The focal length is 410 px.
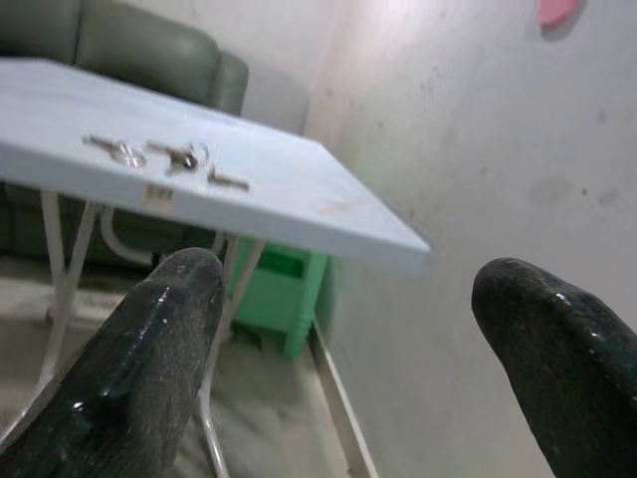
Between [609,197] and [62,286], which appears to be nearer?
[609,197]

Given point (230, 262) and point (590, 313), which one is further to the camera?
point (230, 262)

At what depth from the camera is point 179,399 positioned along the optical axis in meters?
0.075

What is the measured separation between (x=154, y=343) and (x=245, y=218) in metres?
0.443

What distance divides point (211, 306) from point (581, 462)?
0.076 meters

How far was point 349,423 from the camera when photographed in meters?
1.111

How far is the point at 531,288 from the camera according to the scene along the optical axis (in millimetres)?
82

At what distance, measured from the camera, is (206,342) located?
0.092m

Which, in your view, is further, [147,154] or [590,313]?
[147,154]

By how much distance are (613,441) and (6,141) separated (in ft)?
1.780

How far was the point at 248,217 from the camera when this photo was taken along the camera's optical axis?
500 millimetres

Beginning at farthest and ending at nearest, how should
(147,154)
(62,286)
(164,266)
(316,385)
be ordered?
(316,385) → (62,286) → (147,154) → (164,266)

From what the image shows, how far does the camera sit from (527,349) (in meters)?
0.082

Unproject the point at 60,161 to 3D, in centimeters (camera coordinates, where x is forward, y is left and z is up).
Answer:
(43.5, 28.6, 8.0)

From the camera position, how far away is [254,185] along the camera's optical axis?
58.9cm

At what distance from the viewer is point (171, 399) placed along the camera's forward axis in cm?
7.0

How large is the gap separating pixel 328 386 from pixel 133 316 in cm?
127.8

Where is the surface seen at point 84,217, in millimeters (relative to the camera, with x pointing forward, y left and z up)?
(867, 519, 39)

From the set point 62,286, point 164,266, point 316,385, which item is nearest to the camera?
point 164,266

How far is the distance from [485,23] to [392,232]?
2.254 ft

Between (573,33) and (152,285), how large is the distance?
0.917 meters

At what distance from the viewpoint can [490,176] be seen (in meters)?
0.865

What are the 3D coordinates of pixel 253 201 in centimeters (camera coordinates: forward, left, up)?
(51.7, 9.1, 4.4)
